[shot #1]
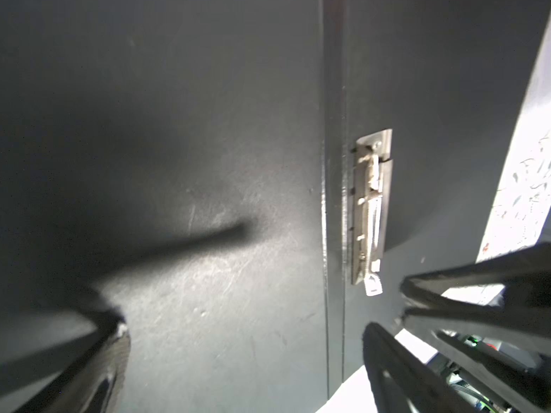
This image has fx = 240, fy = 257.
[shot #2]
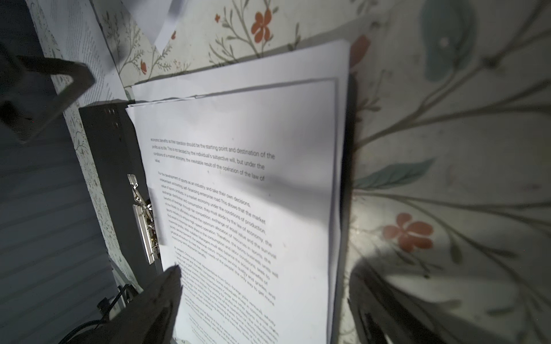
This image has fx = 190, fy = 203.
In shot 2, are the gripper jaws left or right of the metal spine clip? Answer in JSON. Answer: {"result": "right"}
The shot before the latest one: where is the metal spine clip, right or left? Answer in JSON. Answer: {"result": "right"}
